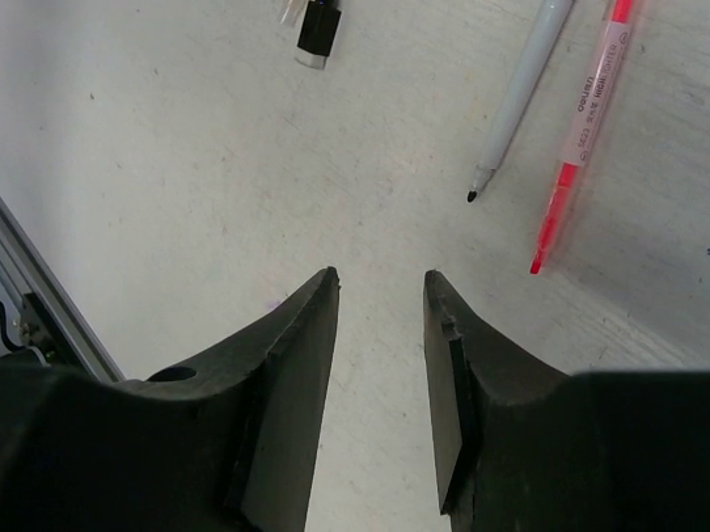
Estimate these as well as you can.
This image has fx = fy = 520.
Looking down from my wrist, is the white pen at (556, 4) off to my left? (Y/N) N.
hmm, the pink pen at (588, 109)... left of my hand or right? Right.
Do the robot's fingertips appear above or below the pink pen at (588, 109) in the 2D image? Below.
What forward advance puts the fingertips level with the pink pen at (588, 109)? 0.060 m.
